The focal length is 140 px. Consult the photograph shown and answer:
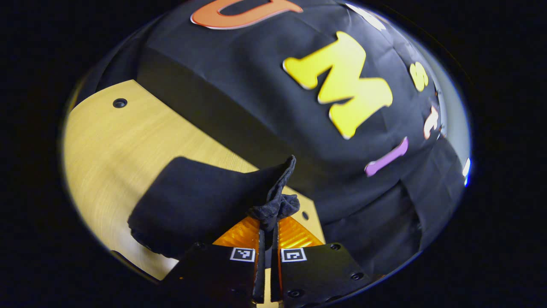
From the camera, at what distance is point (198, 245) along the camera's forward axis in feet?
0.191

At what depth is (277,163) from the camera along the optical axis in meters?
0.511

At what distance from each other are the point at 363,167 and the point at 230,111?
596mm

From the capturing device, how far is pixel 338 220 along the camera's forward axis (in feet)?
2.024

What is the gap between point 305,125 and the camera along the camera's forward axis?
0.400 meters

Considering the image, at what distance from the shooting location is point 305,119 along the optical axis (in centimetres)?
38.6

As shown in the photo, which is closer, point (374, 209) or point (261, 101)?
point (261, 101)

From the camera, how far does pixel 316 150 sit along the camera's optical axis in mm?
462

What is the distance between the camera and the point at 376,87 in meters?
0.294

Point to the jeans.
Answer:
(192, 201)

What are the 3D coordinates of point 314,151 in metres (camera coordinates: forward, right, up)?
(0.463, 0.146, 0.023)

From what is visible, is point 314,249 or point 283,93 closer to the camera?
point 314,249

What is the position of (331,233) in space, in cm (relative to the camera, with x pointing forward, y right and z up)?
(68.6, 37.5, -55.6)

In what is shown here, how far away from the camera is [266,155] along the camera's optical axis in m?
0.489

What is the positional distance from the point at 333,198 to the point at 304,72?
2.016ft

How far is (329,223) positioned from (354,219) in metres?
0.150

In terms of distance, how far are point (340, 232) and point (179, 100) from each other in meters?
1.089
